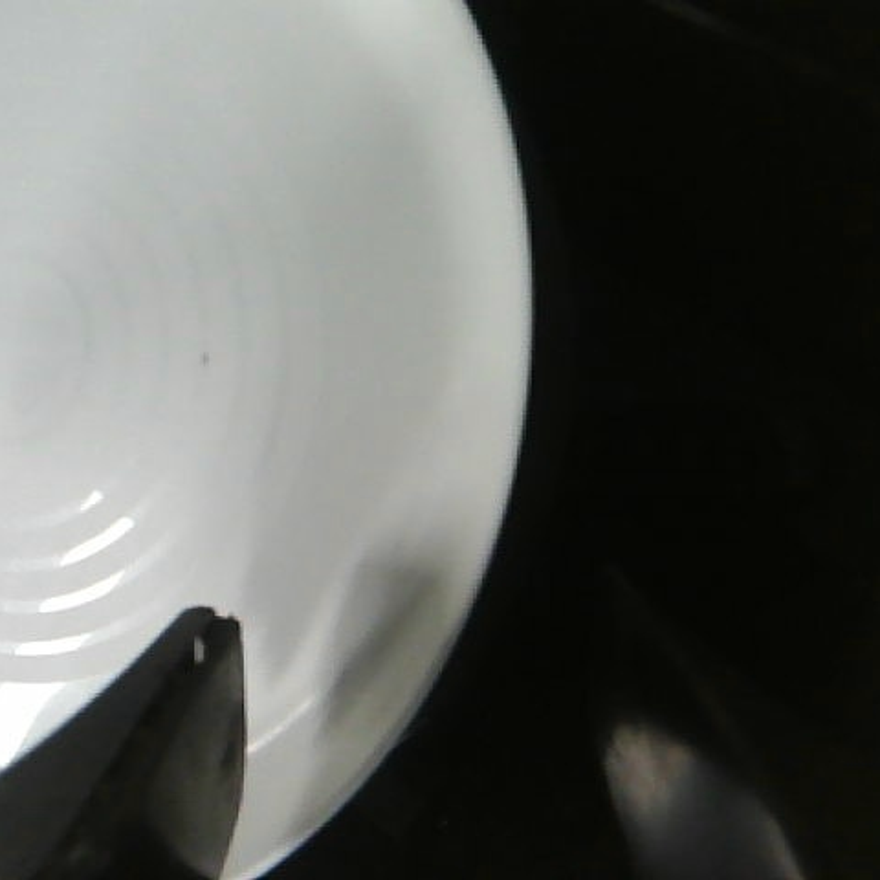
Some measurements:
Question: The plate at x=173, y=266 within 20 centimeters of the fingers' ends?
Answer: Yes.

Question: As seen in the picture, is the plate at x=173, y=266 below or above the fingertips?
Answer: Above.

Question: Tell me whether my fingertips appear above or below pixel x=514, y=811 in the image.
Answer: Above.

